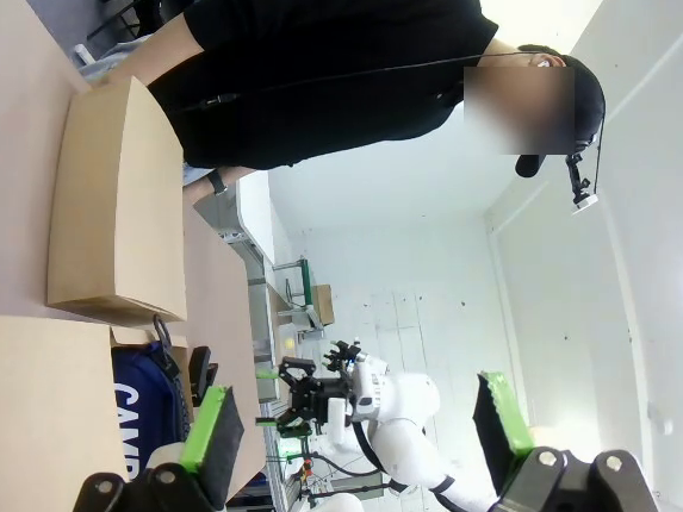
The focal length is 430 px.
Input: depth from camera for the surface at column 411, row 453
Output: Around 70cm.
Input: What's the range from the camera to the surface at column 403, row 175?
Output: The surface at column 403, row 175 sits about 334cm away.
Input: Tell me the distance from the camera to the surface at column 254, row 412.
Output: Around 106cm.
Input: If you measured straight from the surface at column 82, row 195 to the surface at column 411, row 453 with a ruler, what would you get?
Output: Around 64cm.
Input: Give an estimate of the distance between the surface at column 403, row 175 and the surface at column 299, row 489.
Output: ~238cm
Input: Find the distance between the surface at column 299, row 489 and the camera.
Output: About 213cm.
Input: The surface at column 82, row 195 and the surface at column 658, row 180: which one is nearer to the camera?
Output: I'd say the surface at column 82, row 195.
